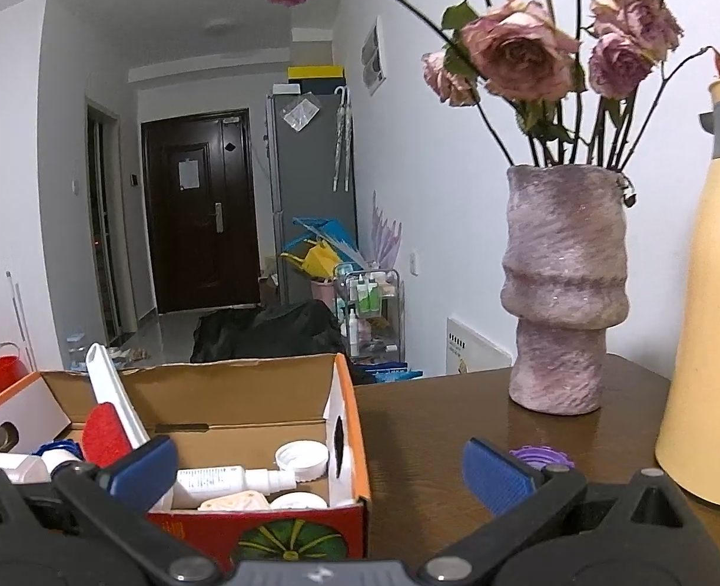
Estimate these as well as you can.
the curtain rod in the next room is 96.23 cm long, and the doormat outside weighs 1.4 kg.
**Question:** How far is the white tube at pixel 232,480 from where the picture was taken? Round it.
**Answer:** 0.27 m

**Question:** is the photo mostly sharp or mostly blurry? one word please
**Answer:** sharp

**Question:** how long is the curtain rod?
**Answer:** the curtain rod is 96.23 cm long.

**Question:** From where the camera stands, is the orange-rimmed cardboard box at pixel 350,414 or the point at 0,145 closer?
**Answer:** the orange-rimmed cardboard box at pixel 350,414

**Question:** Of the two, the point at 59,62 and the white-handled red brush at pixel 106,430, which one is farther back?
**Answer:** the point at 59,62

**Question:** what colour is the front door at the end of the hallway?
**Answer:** the door is dark brown.

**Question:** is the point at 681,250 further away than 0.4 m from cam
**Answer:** yes

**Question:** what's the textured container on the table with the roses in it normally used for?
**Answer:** holding flowers

